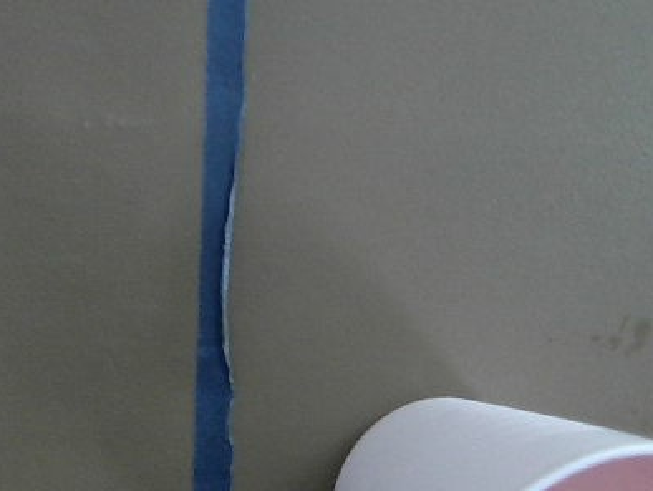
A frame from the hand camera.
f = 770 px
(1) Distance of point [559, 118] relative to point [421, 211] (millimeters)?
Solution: 48 millimeters.
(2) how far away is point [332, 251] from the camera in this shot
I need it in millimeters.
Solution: 199 millimeters.
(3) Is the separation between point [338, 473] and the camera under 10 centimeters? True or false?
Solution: False.
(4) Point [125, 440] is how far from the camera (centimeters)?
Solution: 18.6 centimeters.
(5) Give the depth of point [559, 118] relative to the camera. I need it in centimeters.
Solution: 21.6 centimeters.
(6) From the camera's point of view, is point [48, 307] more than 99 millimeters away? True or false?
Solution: True.
